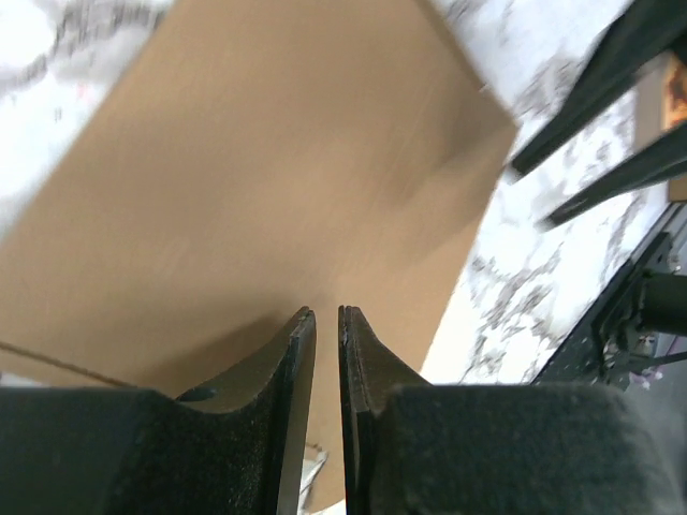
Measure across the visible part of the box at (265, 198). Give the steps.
Physical span ≈ 16.5 cm
Opposite edges: (99, 108), (449, 299)
Span in pixels = √((449 − 99)² + (299 − 108)²) = 399 px
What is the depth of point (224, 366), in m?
0.15
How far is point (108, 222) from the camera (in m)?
0.13
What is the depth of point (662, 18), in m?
0.12
